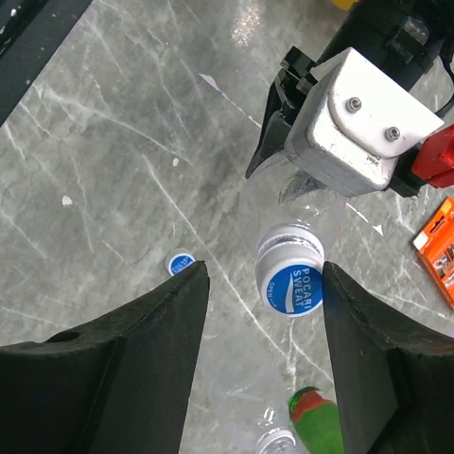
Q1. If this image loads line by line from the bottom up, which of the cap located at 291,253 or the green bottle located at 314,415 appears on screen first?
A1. the green bottle

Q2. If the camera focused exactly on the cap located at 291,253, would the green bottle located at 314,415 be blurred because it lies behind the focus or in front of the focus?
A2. behind the focus

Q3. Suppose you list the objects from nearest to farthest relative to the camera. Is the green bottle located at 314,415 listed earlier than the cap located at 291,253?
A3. no

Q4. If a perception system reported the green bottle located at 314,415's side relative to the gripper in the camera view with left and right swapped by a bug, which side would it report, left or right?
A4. left

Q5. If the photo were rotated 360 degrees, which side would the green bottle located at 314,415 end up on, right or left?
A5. right

